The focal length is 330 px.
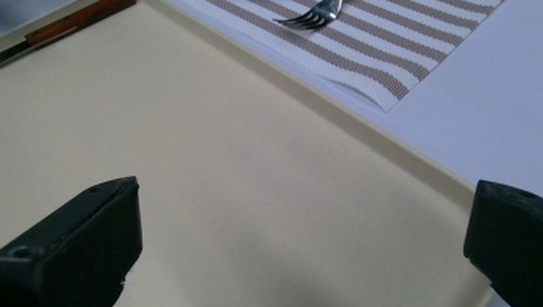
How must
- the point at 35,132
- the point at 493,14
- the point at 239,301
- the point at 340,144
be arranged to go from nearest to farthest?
the point at 239,301 < the point at 340,144 < the point at 35,132 < the point at 493,14

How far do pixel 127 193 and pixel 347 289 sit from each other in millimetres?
109

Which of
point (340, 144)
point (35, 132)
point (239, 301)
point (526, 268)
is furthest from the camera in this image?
point (35, 132)

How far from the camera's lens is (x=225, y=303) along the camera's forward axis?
149 mm

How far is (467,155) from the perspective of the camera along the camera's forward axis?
183mm

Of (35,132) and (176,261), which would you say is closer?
(176,261)

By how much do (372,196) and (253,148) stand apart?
0.072m

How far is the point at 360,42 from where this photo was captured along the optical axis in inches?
9.79

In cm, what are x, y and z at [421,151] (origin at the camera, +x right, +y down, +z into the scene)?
(8.4, -0.1, 18.7)

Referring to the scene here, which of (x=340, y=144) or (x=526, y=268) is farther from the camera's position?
(x=340, y=144)

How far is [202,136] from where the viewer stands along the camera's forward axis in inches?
8.14

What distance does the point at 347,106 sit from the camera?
0.692ft

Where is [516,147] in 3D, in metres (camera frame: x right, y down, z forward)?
(0.135, -0.003, 0.183)

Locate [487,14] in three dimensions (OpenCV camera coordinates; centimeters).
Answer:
(16.2, -10.4, 25.2)

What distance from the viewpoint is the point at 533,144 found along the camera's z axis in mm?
183

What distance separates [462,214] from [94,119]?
230mm

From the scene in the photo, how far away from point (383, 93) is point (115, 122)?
17.7 centimetres

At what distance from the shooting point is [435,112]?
7.98 inches

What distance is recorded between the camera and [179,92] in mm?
232

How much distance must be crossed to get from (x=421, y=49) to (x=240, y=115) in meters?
0.137

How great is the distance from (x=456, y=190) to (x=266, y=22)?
0.194 metres

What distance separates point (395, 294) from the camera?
0.468ft

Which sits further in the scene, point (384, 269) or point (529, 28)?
point (529, 28)
